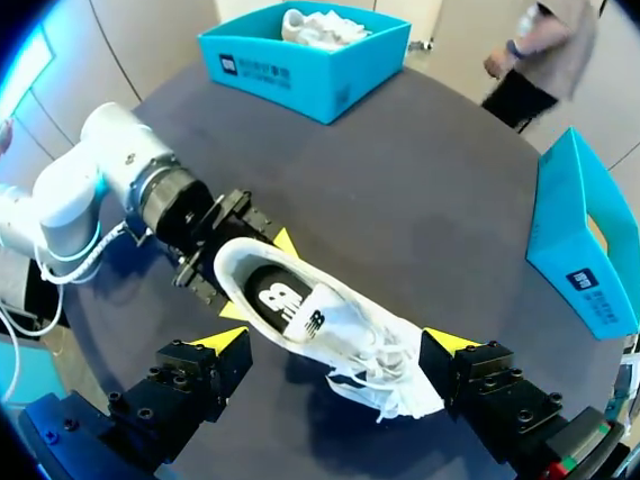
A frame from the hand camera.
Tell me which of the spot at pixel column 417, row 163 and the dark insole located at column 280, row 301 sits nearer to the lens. Depth-wise, of the spot at pixel column 417, row 163 and the dark insole located at column 280, row 301, the nearer is the dark insole located at column 280, row 301.
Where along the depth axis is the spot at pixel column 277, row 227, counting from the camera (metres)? The distance from the camera to the spot at pixel column 277, row 227 is 0.258 metres.
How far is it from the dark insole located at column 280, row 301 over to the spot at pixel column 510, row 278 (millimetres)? The Euclidean distance from the dark insole located at column 280, row 301 to the spot at pixel column 510, row 278 measures 336 millimetres.
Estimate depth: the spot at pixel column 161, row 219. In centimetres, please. Looking through the camera, the spot at pixel column 161, row 219 is about 17.2 centimetres away.
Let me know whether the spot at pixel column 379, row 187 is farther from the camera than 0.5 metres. No
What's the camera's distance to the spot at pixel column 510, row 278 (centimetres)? The spot at pixel column 510, row 278 sits 27.6 centimetres from the camera.
